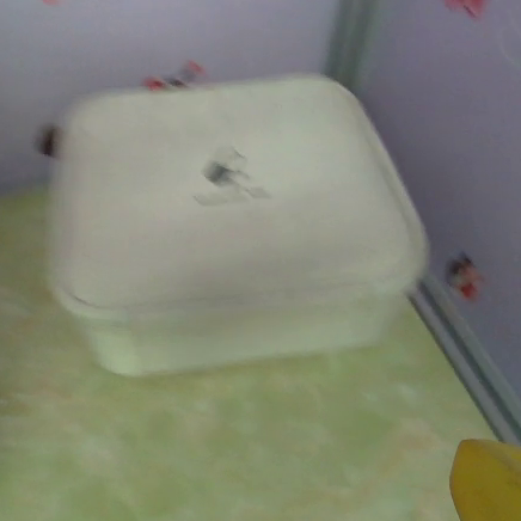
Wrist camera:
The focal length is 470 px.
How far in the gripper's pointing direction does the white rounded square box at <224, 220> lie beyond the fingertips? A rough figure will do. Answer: 25 centimeters
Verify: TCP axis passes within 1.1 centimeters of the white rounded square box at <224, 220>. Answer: No
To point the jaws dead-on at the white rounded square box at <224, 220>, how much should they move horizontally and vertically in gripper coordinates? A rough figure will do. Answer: Right 1 centimeter, down 2 centimeters
